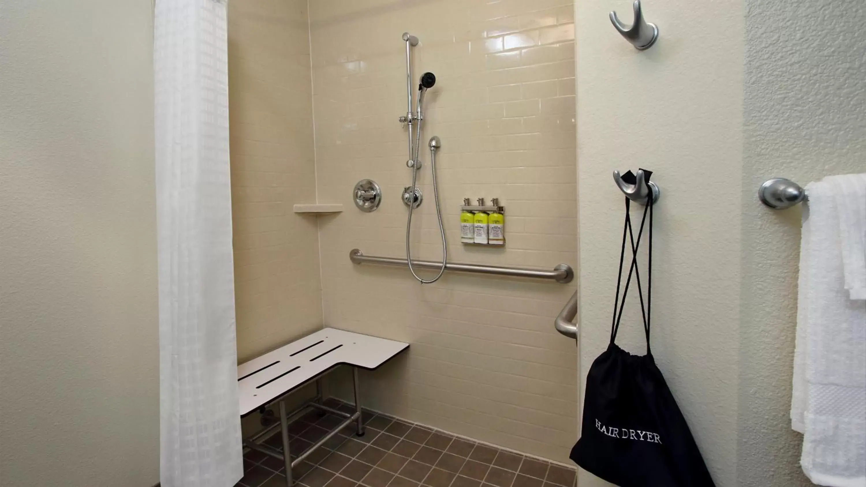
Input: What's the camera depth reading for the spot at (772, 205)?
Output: approximately 45.1 inches
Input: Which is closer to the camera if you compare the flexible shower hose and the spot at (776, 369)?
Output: the spot at (776, 369)
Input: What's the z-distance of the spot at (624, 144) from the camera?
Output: approximately 50.1 inches
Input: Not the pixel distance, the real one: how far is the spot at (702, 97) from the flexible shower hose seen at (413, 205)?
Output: approximately 60.2 inches
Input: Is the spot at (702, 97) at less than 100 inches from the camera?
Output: yes
